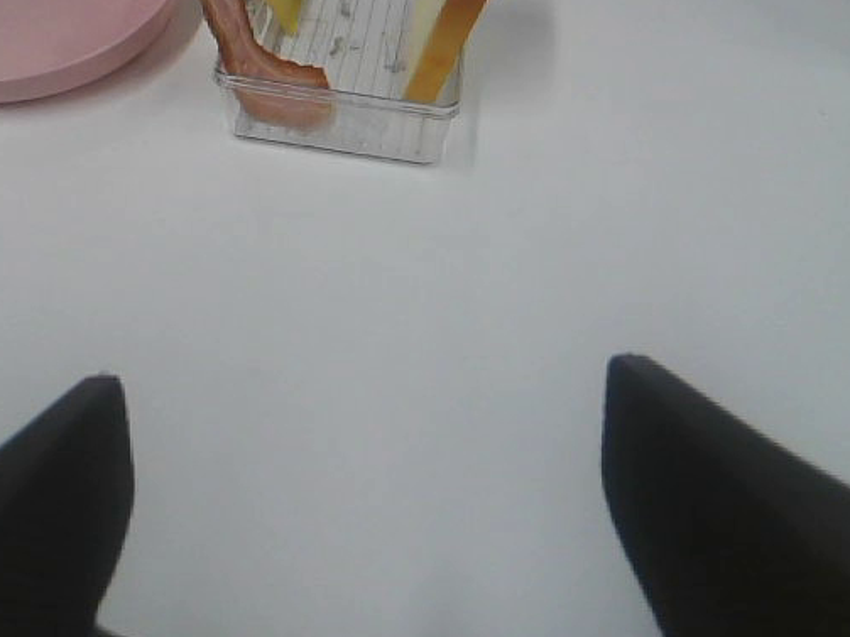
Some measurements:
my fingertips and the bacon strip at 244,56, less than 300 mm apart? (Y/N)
N
